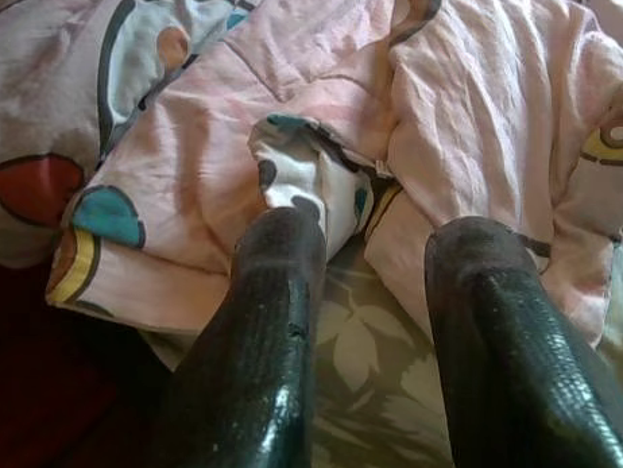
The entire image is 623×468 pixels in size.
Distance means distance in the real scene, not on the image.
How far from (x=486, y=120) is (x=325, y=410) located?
23.7 cm

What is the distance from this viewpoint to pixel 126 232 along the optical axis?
340mm

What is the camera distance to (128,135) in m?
0.37

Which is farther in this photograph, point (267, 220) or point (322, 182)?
point (322, 182)

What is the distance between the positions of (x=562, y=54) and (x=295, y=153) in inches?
7.99

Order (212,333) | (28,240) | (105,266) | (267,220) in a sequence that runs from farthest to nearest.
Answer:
(28,240) → (105,266) → (267,220) → (212,333)

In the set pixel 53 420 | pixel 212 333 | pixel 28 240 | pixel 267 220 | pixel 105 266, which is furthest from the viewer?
pixel 53 420

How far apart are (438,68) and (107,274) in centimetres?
24.3

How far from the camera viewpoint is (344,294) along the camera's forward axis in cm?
35.2

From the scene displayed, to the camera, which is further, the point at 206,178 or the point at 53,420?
the point at 53,420

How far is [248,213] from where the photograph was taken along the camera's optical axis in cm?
33.5

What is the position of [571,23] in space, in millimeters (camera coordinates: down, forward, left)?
(-151, 379, -187)

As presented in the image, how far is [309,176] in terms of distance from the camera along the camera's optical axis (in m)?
0.33

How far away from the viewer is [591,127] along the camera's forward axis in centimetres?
33.8

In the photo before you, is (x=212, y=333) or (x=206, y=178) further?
(x=206, y=178)

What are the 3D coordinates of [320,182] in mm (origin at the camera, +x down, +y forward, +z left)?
(-31, 335, -5)

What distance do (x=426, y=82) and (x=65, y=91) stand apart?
23.6cm

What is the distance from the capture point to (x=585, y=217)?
0.34 meters

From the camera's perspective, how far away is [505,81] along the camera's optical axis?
0.35 meters

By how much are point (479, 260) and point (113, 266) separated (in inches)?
11.62

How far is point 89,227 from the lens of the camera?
1.100 ft

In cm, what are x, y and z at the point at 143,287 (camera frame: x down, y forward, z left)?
(3.3, 33.5, 10.2)

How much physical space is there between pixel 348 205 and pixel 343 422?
0.17m
